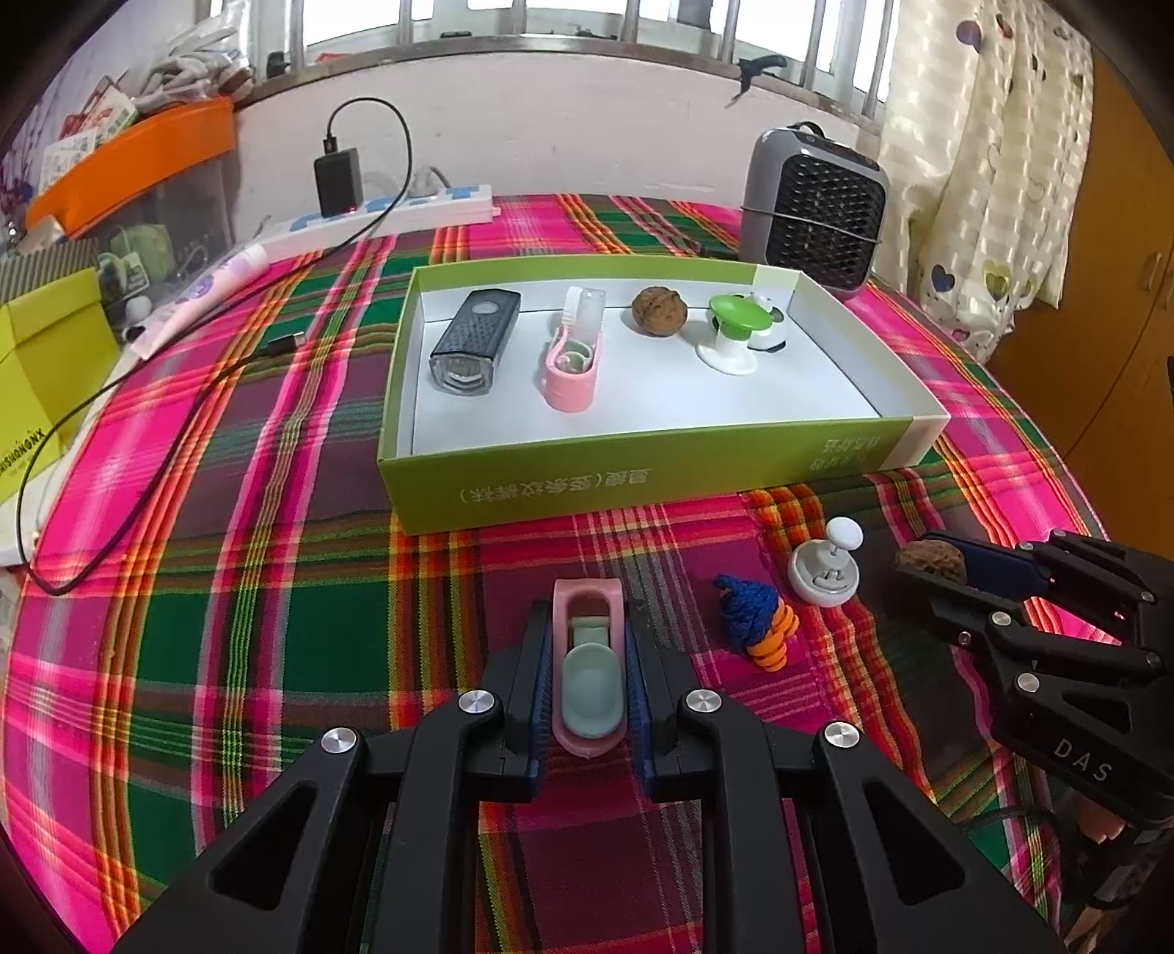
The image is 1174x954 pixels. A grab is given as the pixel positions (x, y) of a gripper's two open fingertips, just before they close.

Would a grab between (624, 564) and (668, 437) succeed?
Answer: Yes

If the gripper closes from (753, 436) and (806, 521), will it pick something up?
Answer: Yes

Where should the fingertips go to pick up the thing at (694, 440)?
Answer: [[379, 357], [453, 348]]

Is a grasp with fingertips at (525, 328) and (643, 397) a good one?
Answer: No

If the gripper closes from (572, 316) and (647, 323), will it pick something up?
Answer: No

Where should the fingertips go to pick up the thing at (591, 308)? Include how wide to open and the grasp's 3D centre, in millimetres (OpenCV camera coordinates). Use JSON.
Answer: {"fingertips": [[528, 355], [622, 364]], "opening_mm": 44, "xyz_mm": [-5, -65, 203]}

